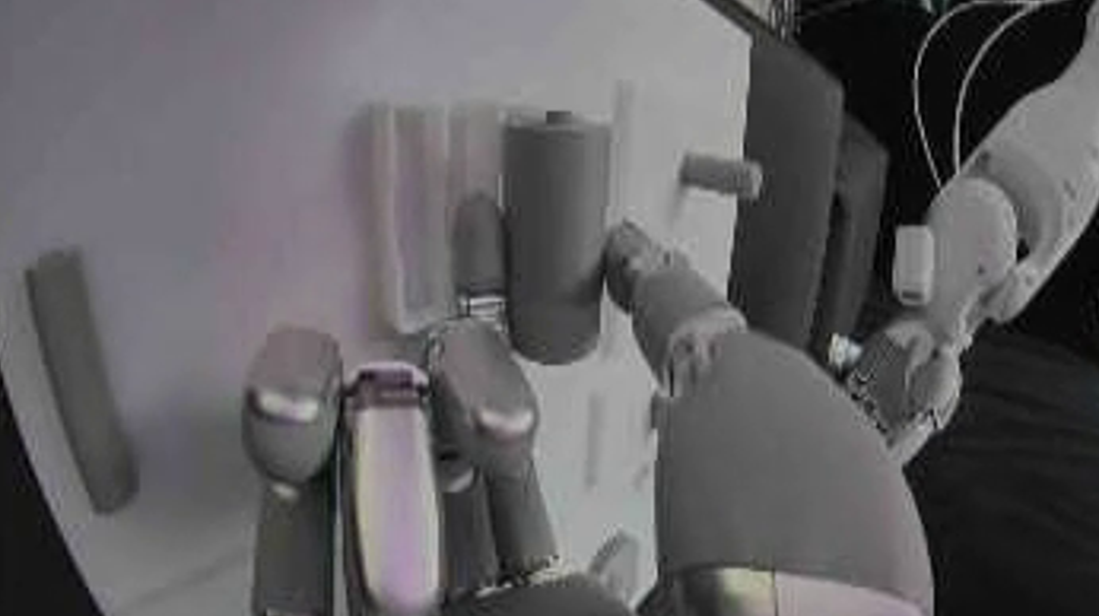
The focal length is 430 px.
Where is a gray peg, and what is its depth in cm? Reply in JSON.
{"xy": [554, 230], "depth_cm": 11.9}
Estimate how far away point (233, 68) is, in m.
0.08
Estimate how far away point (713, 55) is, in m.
0.24
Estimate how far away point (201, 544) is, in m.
0.10
